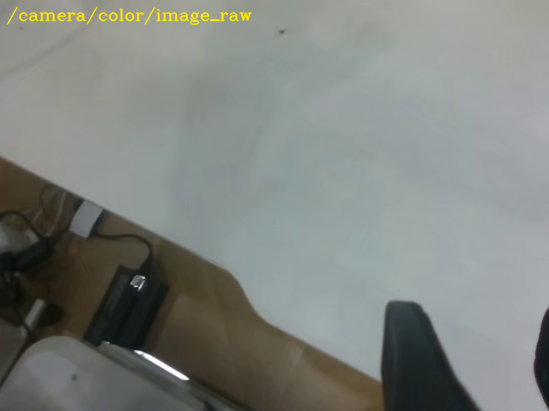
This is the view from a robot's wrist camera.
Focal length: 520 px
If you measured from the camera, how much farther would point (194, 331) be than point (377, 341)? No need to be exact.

About 93 cm.

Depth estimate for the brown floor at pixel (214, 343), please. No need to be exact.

About 136 cm.

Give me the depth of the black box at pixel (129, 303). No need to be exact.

About 137 cm.

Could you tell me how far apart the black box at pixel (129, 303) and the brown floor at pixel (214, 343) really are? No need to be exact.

About 25 cm.

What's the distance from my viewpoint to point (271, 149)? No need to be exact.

About 51 cm.

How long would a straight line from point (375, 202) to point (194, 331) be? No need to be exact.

About 100 cm.

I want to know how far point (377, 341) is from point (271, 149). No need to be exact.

About 20 cm.

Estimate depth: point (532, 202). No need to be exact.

About 46 cm.

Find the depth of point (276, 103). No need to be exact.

About 52 cm.

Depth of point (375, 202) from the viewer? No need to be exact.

About 48 cm.

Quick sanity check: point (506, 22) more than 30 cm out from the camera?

Yes.

